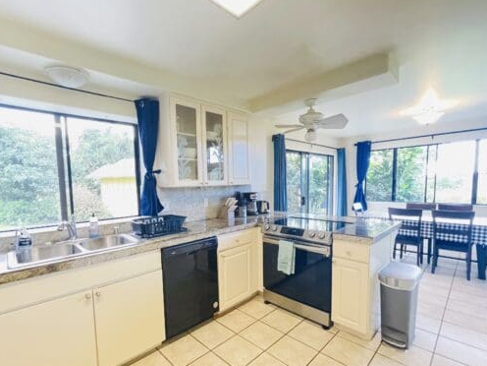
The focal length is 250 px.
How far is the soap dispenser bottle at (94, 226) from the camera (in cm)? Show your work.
Endpoints: (93, 213), (93, 237)
True span ≈ 21.1 cm
Apparent span = 237 - 213 = 24 px
Distance from the camera = focal length · true span / apparent span = 250 · 21.1 / 24 = 219.8 cm
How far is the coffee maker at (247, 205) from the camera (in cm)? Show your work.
Endpoints: (246, 191), (246, 215)
True span ≈ 30.7 cm
Apparent span = 215 - 191 = 24 px
Distance from the camera = focal length · true span / apparent span = 250 · 30.7 / 24 = 319.8 cm
